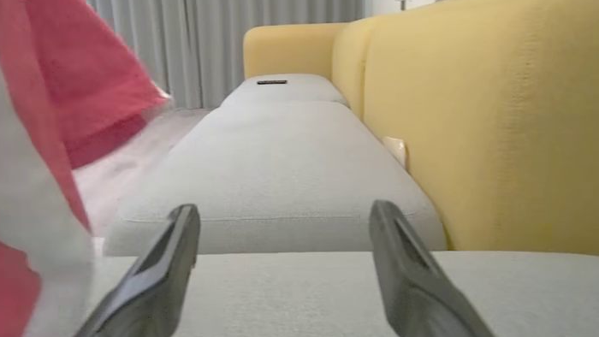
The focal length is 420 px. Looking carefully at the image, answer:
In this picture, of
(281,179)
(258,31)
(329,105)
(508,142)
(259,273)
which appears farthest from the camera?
(258,31)

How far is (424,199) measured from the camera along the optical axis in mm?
733

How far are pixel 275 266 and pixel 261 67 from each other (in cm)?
266.3

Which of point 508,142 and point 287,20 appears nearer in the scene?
point 508,142

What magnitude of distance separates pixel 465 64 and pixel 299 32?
2.347m

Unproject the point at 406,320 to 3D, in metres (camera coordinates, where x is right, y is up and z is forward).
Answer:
(0.020, -0.029, 0.081)

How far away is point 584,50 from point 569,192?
183 millimetres

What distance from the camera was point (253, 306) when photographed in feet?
1.163

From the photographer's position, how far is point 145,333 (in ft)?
0.241

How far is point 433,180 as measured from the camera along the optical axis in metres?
0.797

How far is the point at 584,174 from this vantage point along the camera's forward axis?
1.859ft

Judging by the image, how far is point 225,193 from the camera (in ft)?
2.310

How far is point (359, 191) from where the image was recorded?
0.713m

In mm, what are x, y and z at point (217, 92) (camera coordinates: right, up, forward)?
(-754, 696, 3869)

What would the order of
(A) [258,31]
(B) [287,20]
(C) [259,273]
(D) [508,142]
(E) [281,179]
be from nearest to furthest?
(C) [259,273], (D) [508,142], (E) [281,179], (A) [258,31], (B) [287,20]

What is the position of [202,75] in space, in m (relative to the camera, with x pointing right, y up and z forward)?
(-0.887, 0.846, 3.828)

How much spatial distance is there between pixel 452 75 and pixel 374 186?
0.227 m

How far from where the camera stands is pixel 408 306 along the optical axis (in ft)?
0.264

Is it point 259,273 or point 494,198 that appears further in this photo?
point 494,198

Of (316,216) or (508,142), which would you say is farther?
(316,216)

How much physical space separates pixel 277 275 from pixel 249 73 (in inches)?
107.00

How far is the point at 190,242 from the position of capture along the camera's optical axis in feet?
0.323

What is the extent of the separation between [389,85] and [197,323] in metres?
1.024
